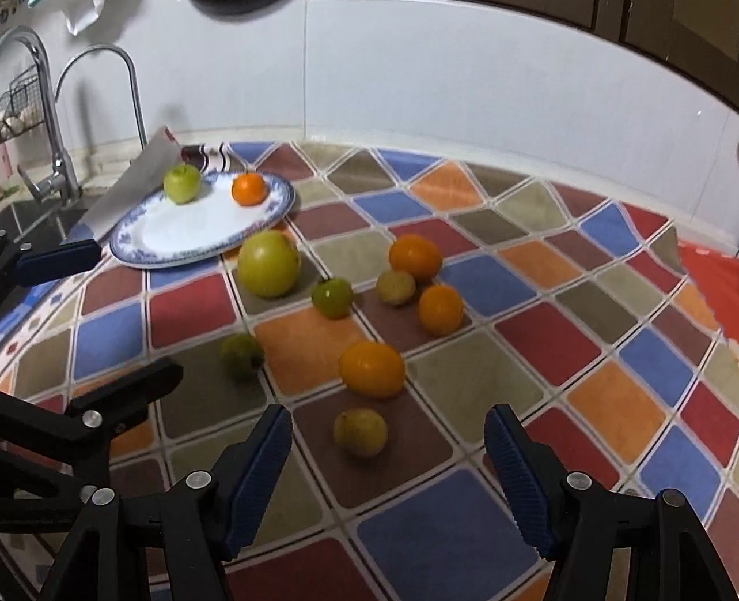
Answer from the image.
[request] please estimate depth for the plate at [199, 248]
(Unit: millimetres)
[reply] It's 308 mm away.
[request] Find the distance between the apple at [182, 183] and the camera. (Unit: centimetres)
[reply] Maybe 36.7 cm.
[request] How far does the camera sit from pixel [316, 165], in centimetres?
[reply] Pixel [316, 165] sits about 44.3 cm away.
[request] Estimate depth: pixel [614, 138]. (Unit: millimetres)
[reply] 342 mm, roughly.
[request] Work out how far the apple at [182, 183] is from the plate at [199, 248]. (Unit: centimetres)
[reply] Close to 12.6 cm.
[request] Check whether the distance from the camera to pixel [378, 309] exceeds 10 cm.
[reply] yes
